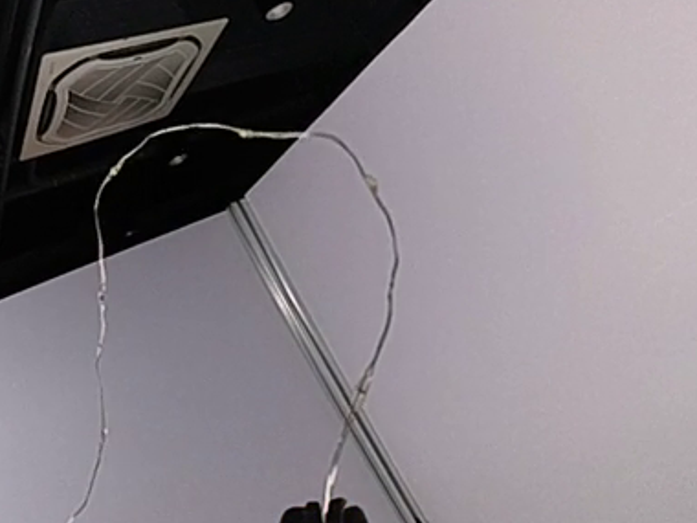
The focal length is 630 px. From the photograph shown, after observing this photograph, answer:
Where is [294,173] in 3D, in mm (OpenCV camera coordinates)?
(-83, -135, 950)

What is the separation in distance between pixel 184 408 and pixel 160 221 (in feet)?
12.164

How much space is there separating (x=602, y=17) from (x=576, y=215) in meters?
0.213

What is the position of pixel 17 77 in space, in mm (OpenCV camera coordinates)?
(-1404, -762, 2313)

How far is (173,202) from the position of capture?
4.490 m

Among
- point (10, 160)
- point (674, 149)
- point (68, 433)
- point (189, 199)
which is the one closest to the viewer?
point (674, 149)

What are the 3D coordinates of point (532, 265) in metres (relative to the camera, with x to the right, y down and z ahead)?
(0.216, 0.006, 0.714)

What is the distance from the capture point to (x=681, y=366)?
2.016 feet

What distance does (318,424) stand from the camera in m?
1.043

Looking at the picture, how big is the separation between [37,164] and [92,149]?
1.177 ft

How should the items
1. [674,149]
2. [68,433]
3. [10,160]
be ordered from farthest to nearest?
[10,160], [68,433], [674,149]

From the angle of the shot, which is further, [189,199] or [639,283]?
[189,199]

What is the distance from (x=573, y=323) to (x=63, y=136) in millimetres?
2891

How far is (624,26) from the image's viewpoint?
20.71 inches

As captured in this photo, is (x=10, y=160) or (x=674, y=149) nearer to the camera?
(x=674, y=149)

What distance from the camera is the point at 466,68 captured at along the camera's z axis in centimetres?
67.3

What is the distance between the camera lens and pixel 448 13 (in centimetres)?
65.8

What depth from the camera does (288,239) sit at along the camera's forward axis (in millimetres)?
1026

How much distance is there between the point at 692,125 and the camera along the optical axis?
0.517 metres

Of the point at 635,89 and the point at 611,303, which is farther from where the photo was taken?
the point at 611,303

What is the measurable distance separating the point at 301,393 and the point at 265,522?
22.8cm

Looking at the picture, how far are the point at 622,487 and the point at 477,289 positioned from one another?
32.6 cm

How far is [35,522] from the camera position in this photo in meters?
0.751
